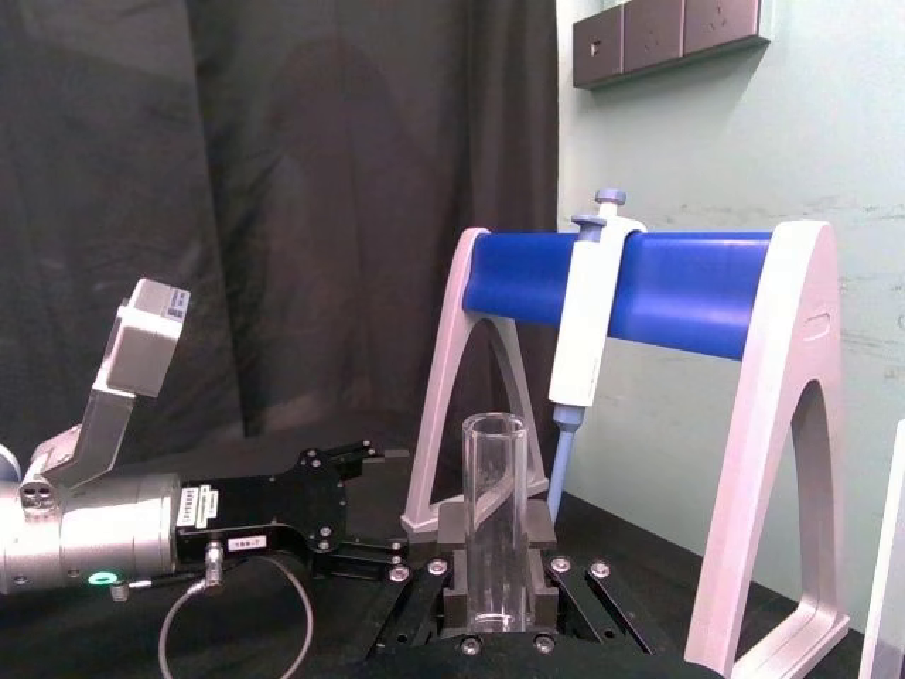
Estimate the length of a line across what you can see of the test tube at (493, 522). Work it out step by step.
Actual size ≈ 1.5 cm
Opposite edges: (465, 523), (525, 522)
Size in the image = √((525 - 465)² + (523 - 522)²) = 60 px
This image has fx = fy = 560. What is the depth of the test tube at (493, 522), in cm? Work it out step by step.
Distance from the camera = focal length · actual size / size in the image = 560 · 1.5 / 60 = 14.0 cm
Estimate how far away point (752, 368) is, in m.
0.277
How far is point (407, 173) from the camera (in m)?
0.803
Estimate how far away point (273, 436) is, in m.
0.766
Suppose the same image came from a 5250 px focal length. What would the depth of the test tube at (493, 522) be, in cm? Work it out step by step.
Distance from the camera = focal length · actual size / size in the image = 5250 · 1.5 / 60 = 131.2 cm
